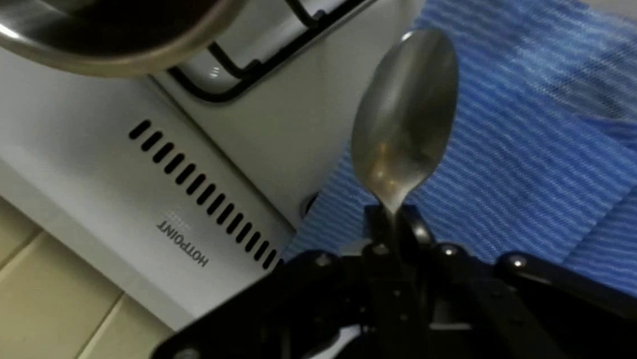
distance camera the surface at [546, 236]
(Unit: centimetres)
25.2 centimetres
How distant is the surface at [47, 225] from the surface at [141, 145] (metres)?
0.078 metres
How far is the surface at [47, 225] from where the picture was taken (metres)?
0.268 metres
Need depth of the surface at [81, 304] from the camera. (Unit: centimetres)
30.4 centimetres
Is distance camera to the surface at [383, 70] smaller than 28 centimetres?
Yep
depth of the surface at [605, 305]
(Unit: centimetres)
10.0 centimetres
